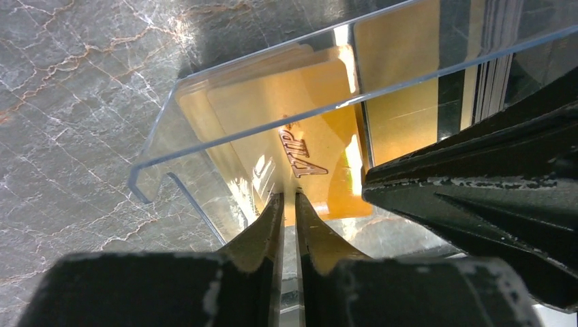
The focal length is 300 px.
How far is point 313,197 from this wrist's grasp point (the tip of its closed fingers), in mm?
14

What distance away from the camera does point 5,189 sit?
144mm

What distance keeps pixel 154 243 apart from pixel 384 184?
14.5 centimetres

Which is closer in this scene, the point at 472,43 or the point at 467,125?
the point at 472,43

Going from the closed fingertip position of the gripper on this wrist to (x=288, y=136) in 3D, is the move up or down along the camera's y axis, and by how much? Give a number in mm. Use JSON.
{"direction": "up", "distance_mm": 31}

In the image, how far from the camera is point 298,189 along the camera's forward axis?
0.152 m

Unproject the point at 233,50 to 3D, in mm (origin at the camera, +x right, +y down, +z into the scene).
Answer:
(-25, -47, 121)

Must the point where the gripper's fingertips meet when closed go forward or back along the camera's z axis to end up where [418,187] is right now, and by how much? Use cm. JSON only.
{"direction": "back", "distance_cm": 4.2}

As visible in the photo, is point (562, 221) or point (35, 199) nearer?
point (562, 221)

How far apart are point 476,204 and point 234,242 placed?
82 mm

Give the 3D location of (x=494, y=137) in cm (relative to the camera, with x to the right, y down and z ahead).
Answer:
(6.1, -0.8, 9.0)

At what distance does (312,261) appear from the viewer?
69mm

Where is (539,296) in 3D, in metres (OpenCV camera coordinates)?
(0.085, 0.046, 0.101)

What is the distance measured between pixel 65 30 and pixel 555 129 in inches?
6.33

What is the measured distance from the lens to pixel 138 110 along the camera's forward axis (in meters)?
0.131

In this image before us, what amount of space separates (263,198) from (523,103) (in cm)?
11.9

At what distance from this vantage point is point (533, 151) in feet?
0.253

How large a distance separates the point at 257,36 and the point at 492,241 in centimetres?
12.3

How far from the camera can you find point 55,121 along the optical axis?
0.419 feet

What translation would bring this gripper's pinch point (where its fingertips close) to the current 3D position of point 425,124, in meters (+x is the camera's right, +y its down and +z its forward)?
(0.071, -0.040, 0.005)

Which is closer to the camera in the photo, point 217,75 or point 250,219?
point 217,75

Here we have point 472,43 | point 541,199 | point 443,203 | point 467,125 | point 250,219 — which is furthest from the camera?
point 250,219

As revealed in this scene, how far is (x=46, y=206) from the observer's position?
0.504ft

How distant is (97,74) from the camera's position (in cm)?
11.9

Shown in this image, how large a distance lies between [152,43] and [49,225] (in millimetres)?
123

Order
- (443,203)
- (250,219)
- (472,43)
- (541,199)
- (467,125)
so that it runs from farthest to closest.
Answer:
(250,219) → (467,125) → (472,43) → (443,203) → (541,199)

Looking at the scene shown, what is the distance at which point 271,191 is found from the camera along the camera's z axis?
0.512 ft
